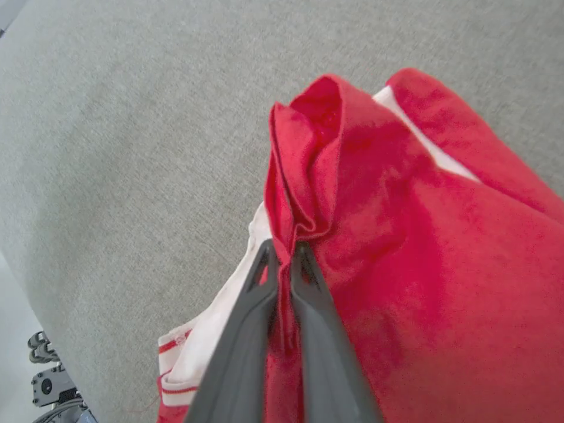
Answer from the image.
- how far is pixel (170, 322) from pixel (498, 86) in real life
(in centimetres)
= 19.8
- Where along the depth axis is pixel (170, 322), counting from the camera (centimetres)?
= 15.4
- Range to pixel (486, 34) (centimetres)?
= 13.3
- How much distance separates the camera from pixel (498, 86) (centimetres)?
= 12.7
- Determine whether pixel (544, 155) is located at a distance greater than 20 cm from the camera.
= no
